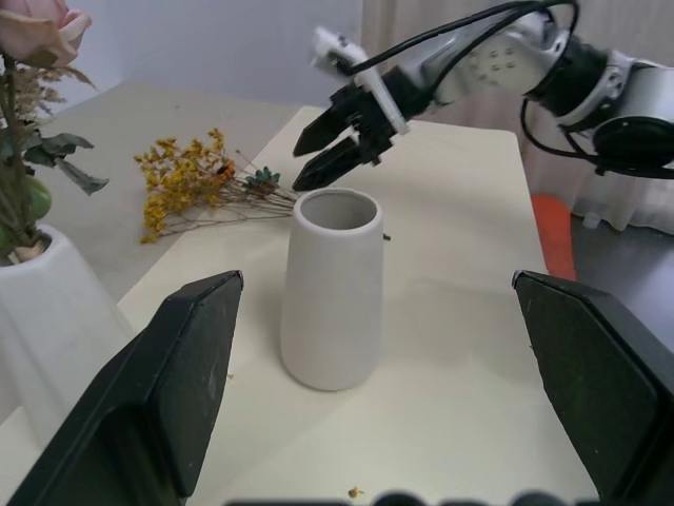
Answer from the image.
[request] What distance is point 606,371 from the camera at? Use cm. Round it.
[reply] Around 7 cm.
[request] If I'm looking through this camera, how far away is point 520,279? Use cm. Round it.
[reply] Looks like 10 cm.
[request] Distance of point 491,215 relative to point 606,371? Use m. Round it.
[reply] The distance is about 0.47 m.
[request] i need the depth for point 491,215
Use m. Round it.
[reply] 0.51 m or so.
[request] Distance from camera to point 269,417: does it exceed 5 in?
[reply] Yes
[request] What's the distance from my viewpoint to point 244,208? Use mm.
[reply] 499 mm from the camera.
